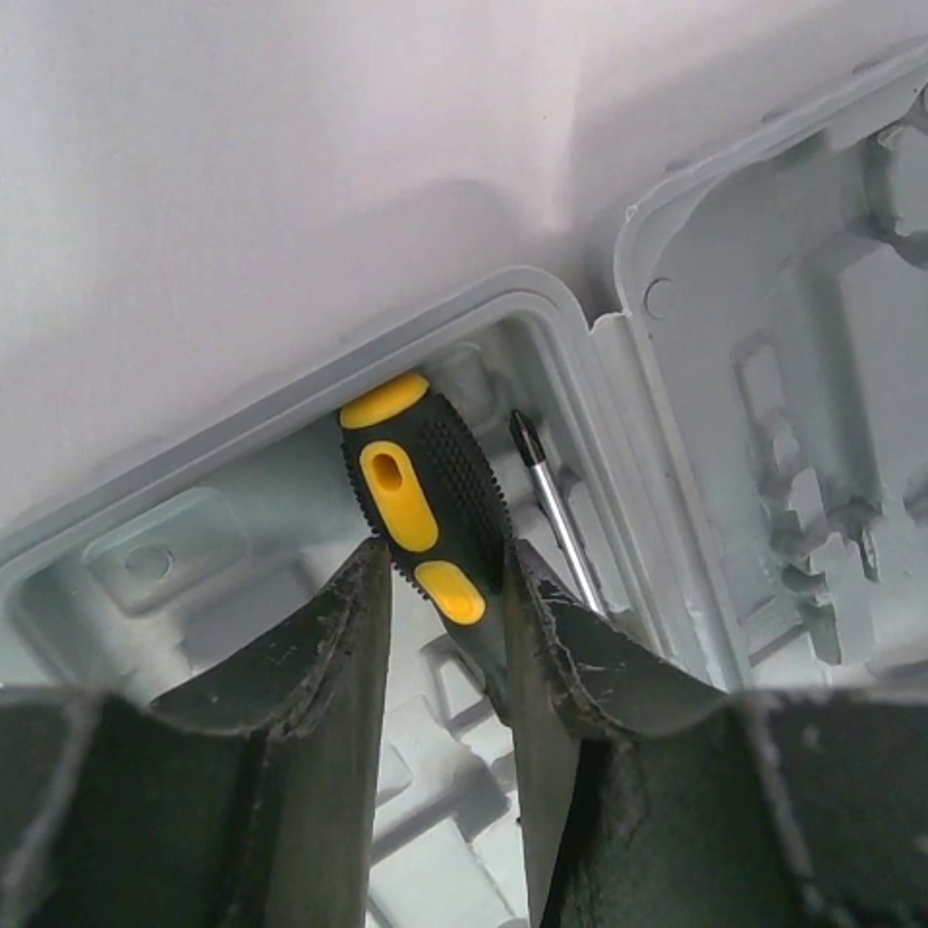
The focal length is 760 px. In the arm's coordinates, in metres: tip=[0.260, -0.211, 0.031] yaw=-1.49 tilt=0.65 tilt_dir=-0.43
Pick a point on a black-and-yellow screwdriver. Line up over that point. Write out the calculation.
Black-and-yellow screwdriver: pixel (418, 468)
Going straight down, the gripper lands at: (444, 558)
Gap right in the picture ≈ -0.006 m
Gap up in the picture ≈ 0.022 m
Picture right, in the arm's axes = (cos(yaw), sin(yaw)) = (cos(-1.49), sin(-1.49)) = (0.081, -0.997)
Picture up, in the arm's axes = (-sin(yaw), cos(yaw)) = (0.997, 0.081)
Move = gap right * picture right + gap up * picture up = -0.006 * (0.081, -0.997) + 0.022 * (0.997, 0.081) = (0.021, 0.008) m
Target = tip + move = (0.260, -0.211) + (0.021, 0.008) = (0.281, -0.203) m
Length of the move = sqrt(0.021^2 + 0.008^2) = 0.022 m
Lined up already (within 0.02 m)? 0.022 >= 0.02, so no
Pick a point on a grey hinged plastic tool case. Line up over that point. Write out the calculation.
Grey hinged plastic tool case: pixel (801, 416)
Going straight down, the gripper lands at: (444, 558)
Gap right in the picture ≈ 0.103 m
Gap up in the picture ≈ 0.016 m
Picture right, in the arm's axes = (cos(yaw), sin(yaw)) = (cos(-1.49), sin(-1.49)) = (0.081, -0.997)
Picture up, in the arm's axes = (-sin(yaw), cos(yaw)) = (0.997, 0.081)
Move = gap right * picture right + gap up * picture up = 0.103 * (0.081, -0.997) + 0.016 * (0.997, 0.081) = (0.024, -0.101) m
Target = tip + move = (0.260, -0.211) + (0.024, -0.101) = (0.284, -0.312) m
Length of the move = sqrt(0.024^2 + (-0.101)^2) = 0.104 m
Lined up already (within 0.02 m)? 0.104 >= 0.02, so no
